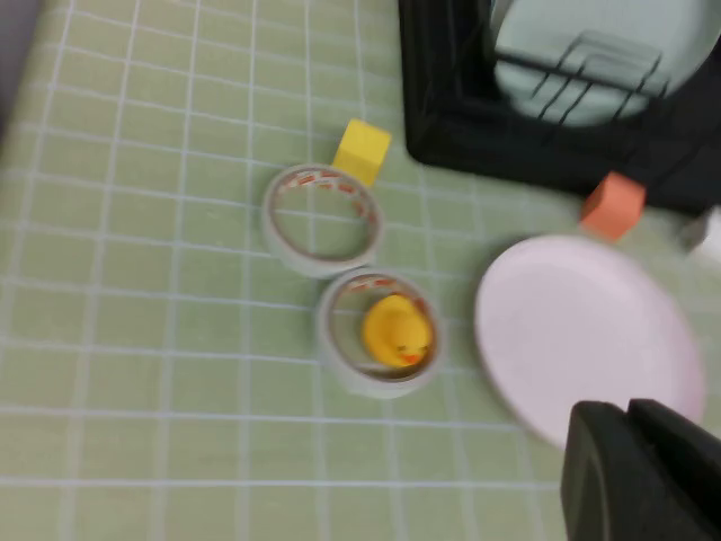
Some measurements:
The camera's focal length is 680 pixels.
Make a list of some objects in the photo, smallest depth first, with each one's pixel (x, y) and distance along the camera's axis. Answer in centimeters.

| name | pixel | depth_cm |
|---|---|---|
| roll of tape | [376, 381] | 45.0 |
| yellow rubber duck | [395, 331] | 46.0 |
| yellow cube | [363, 148] | 52.1 |
| roll of tape | [321, 176] | 53.2 |
| pink plate | [561, 321] | 53.9 |
| white plate | [685, 33] | 56.6 |
| orange cube | [616, 204] | 57.5 |
| black dish rack | [456, 115] | 58.1 |

